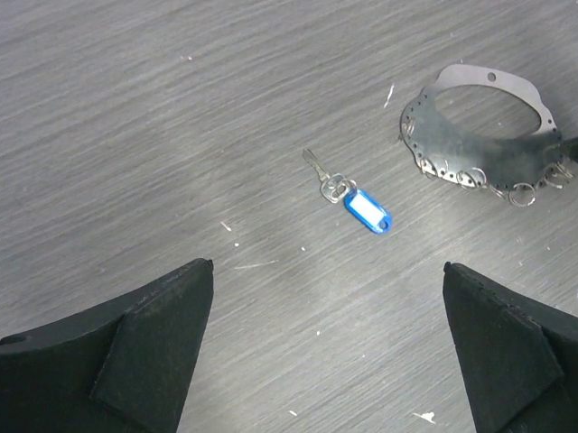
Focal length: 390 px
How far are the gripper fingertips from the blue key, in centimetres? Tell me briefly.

Measured from the fingertips, the blue key is 19.6 centimetres away.

